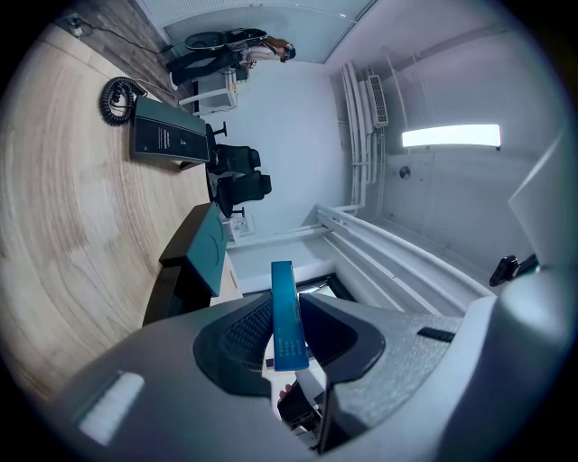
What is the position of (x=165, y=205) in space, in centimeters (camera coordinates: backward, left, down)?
(-24.9, 28.0, -5.3)

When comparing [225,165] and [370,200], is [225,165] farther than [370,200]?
No

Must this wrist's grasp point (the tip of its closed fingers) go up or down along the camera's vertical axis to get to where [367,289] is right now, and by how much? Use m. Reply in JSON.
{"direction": "down", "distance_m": 0.592}

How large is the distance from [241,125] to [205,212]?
7.742 ft

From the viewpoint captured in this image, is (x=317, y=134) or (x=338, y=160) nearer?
(x=317, y=134)

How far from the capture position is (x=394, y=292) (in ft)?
3.62

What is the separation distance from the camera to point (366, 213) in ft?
8.55

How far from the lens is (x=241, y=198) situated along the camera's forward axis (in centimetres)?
223.4

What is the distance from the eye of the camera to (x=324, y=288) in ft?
6.05

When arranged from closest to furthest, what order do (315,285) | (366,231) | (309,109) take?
(366,231) < (315,285) < (309,109)

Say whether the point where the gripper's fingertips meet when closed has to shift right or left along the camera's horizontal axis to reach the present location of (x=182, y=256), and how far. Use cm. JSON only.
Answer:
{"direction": "left", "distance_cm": 20.0}

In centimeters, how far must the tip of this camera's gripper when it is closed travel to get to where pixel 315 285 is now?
192.8

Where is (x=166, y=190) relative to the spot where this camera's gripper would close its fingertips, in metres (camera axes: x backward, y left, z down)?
(-0.146, 0.297, -0.143)

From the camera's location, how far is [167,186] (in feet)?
0.85

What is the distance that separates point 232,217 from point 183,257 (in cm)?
206.2

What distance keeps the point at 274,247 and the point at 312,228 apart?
2.455ft

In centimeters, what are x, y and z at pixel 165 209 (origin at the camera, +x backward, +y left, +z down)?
(-24.8, 27.8, -4.3)

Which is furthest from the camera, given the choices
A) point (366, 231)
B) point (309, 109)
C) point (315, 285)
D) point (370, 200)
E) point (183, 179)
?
point (370, 200)

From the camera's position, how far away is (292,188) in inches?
98.58

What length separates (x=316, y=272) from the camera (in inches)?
72.40

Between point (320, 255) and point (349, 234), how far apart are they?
532mm

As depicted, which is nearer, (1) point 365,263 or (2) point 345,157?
(1) point 365,263

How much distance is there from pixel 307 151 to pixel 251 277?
2323mm

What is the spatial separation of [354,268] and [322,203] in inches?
61.46

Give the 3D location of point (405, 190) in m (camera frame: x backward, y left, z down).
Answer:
(-1.879, -2.029, -0.650)

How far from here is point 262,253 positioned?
88.56 inches

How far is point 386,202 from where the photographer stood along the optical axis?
2358mm
